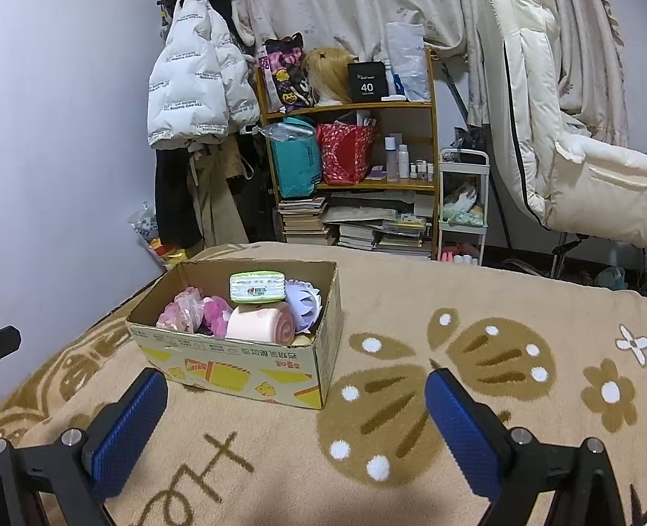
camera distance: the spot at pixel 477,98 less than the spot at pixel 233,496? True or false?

False.

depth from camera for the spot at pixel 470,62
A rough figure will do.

About 38 in.

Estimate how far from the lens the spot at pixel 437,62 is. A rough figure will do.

About 42 in.

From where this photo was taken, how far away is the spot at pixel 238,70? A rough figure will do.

About 39 in.

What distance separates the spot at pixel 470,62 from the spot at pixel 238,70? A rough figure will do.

About 37 in.

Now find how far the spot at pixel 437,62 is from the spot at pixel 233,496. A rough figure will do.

About 59 in.

